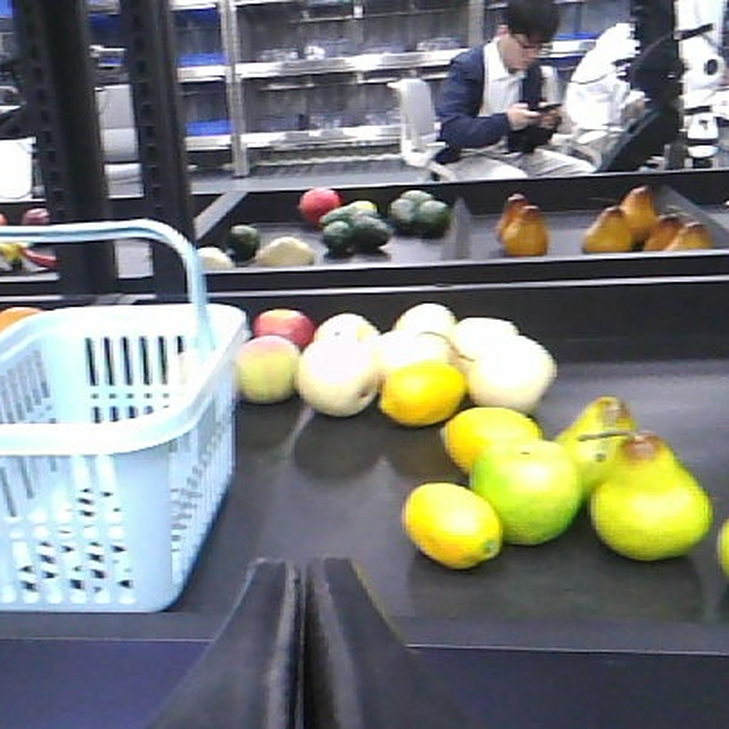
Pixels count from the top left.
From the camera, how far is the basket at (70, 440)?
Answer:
51.7 cm
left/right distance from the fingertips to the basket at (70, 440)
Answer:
Left 12.8 cm
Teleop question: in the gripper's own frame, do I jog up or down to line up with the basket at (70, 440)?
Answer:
Down
